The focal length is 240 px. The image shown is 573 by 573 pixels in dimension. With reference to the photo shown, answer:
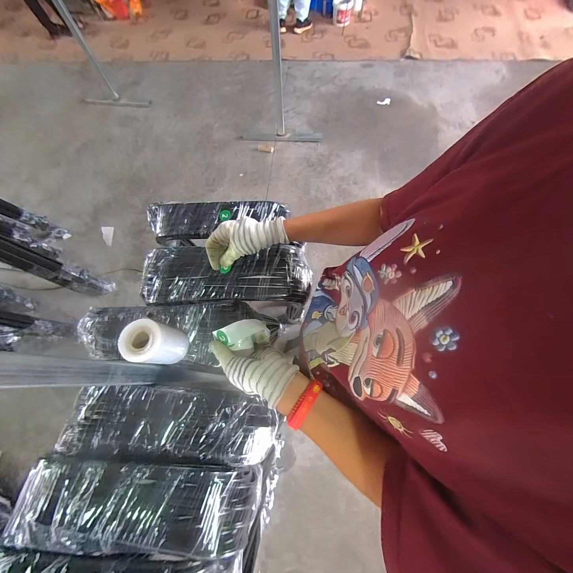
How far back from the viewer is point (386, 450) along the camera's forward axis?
0.265 meters

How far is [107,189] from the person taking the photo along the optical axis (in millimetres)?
1744

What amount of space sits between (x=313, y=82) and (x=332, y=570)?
10.132ft

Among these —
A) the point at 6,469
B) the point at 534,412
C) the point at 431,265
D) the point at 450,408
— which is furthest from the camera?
the point at 6,469

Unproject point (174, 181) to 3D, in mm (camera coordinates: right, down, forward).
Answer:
(-815, -763, 1748)

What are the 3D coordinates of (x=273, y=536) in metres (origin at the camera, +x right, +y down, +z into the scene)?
(-0.052, 1.022, 0.986)

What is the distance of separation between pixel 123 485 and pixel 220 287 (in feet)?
1.070

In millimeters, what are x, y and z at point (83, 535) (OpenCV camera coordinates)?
(-273, 335, 325)

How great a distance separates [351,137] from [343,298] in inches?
75.56

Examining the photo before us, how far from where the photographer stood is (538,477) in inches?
4.70

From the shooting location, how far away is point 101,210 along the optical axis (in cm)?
166.7

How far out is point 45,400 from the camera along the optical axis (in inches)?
49.72

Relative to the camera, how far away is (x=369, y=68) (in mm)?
2080

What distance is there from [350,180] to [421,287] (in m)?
1.650

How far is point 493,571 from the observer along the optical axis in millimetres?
139

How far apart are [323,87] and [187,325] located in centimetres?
243.9

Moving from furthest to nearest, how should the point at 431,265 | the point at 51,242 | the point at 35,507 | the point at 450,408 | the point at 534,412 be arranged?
1. the point at 51,242
2. the point at 35,507
3. the point at 431,265
4. the point at 450,408
5. the point at 534,412

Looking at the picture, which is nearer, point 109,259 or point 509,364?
point 509,364

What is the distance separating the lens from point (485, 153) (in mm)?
207

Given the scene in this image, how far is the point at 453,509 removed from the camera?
16.8 centimetres

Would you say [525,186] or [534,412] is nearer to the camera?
[534,412]

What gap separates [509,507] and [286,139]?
2.088 metres

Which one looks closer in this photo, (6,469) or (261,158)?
(6,469)
